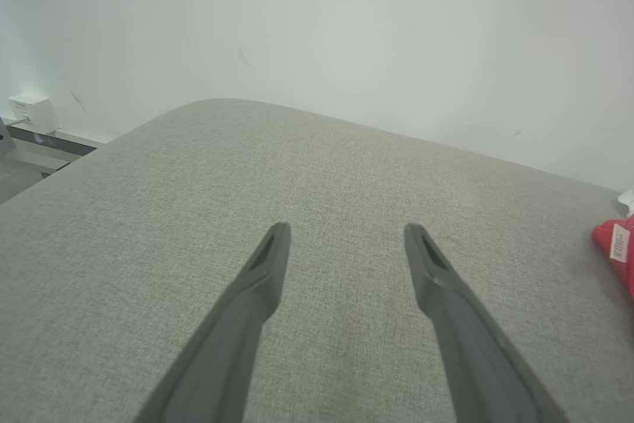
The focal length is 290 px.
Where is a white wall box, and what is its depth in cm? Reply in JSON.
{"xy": [29, 111], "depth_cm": 69.0}
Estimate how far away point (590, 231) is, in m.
0.283
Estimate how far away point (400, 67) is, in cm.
54.3
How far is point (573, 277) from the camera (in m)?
0.228
